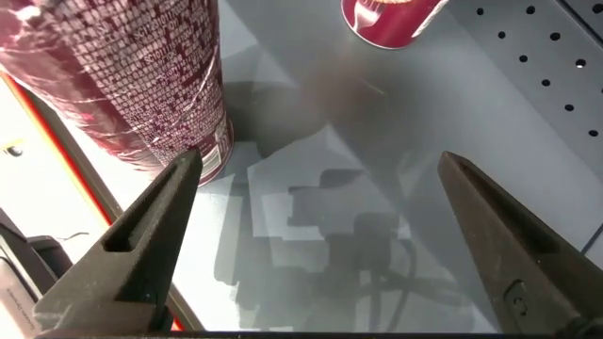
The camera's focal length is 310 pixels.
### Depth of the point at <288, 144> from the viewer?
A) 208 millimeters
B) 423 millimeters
A

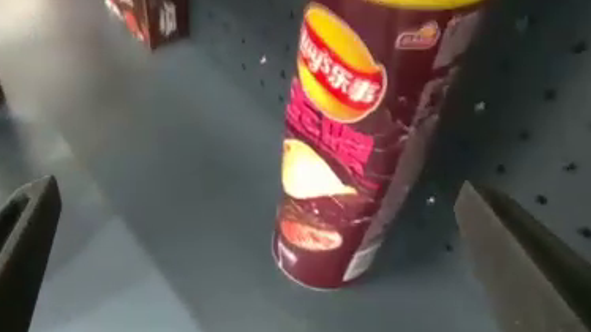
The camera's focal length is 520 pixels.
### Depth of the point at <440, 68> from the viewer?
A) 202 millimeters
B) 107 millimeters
A

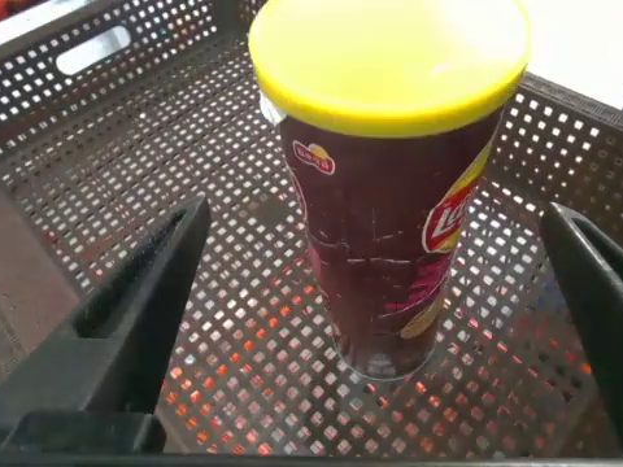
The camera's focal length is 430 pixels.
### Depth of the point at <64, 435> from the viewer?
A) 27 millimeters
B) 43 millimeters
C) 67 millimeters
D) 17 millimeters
C

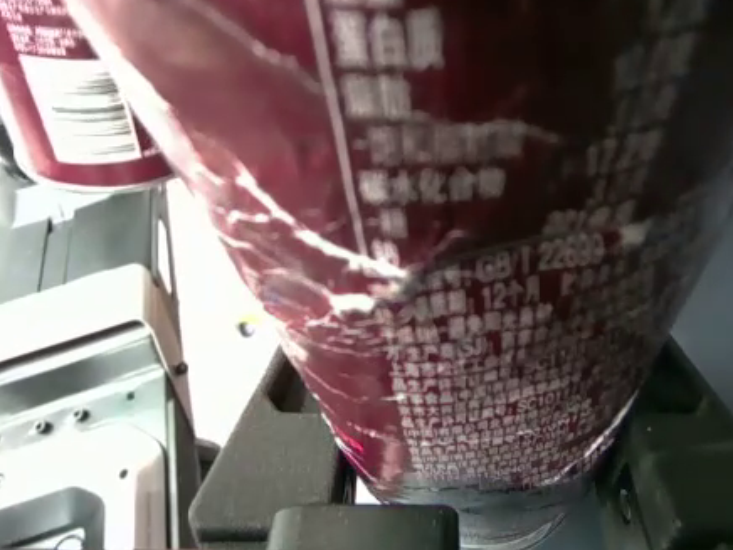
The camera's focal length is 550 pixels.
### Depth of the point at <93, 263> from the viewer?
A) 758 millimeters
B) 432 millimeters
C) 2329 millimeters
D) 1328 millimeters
B

